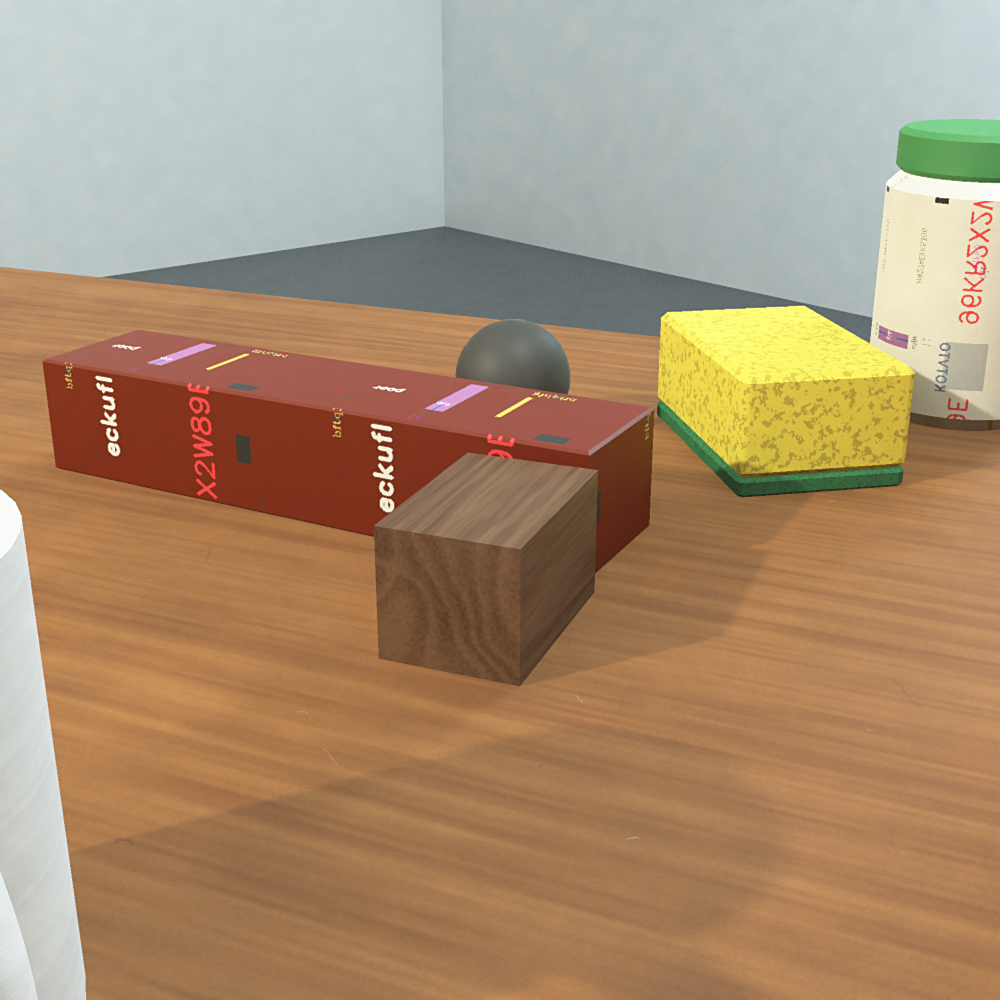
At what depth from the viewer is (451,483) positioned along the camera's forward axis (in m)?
0.333

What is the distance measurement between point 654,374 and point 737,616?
0.716ft

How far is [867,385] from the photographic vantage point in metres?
0.411

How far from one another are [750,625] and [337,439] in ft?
0.416

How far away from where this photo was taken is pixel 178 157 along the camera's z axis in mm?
3710

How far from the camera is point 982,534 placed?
390mm

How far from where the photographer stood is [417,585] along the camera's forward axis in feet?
1.013

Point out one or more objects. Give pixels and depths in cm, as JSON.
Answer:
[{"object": "box", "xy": [325, 431], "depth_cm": 38.3}]

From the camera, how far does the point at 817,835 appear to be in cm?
25.5

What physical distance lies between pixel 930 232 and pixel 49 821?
0.360 metres

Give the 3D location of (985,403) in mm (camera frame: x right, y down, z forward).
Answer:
(167, -33, 467)

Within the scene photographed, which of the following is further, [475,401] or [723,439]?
[723,439]

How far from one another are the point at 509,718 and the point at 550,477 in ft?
0.225

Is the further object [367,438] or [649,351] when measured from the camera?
[649,351]

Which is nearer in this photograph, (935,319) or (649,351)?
(935,319)

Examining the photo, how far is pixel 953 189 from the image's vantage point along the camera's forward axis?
449 mm

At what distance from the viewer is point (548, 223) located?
157.72 inches

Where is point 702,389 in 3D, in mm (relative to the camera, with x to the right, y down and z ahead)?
(66, -36, 440)
